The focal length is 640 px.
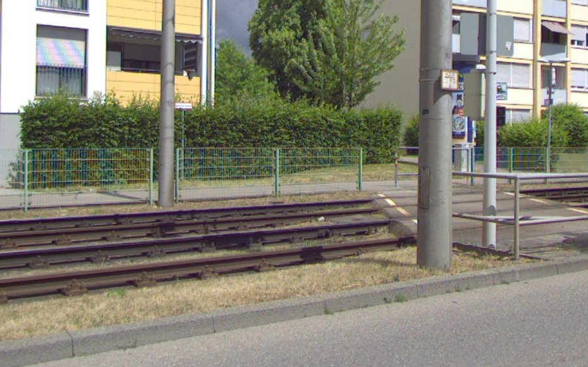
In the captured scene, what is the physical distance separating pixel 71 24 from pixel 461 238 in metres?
16.2

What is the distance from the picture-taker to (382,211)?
11648mm

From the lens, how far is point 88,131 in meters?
17.5

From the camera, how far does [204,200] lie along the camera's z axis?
13348 mm

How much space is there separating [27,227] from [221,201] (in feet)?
14.0

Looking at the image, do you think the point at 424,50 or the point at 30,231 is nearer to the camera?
the point at 424,50

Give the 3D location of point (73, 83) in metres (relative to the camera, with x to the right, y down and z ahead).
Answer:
(-7.24, -3.15, 20.35)

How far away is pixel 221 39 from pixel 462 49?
1242 inches

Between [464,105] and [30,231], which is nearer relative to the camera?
[464,105]

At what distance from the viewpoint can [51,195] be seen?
13.0m

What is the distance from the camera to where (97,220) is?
11026 mm

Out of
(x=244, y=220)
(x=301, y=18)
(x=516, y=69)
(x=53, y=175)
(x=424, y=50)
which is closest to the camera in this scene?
(x=424, y=50)

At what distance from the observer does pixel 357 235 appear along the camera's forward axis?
8540 mm

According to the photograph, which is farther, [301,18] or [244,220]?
[301,18]

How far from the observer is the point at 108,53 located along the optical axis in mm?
21088

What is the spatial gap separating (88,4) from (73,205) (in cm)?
1046

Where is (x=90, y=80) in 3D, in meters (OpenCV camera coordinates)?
(-6.71, -3.26, 20.40)

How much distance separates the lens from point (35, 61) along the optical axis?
775 inches

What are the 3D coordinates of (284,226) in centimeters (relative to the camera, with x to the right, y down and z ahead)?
(-15, 61, 967)

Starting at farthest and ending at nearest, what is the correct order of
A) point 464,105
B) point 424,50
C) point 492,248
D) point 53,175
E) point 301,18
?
point 301,18
point 53,175
point 464,105
point 492,248
point 424,50

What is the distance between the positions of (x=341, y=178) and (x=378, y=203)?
5844mm

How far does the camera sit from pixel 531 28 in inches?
1513

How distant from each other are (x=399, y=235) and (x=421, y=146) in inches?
99.4
